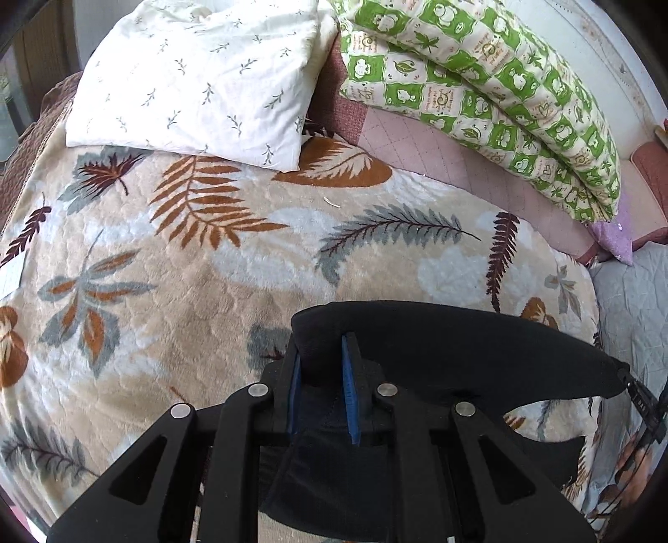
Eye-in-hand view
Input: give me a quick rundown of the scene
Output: The camera looks down at a bed with a beige leaf-print cover, with a white sprig-print pillow and a green-and-white patterned one at the top. A piece of dark fabric lies on the cover near the gripper's black jaws. Another gripper-like black tool reaches in from the right, with part of a hand visible below it.
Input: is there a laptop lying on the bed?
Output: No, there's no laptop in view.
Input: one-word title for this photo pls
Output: Bedding
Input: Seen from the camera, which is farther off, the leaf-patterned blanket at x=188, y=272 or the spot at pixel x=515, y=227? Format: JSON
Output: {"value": "spot at pixel x=515, y=227"}
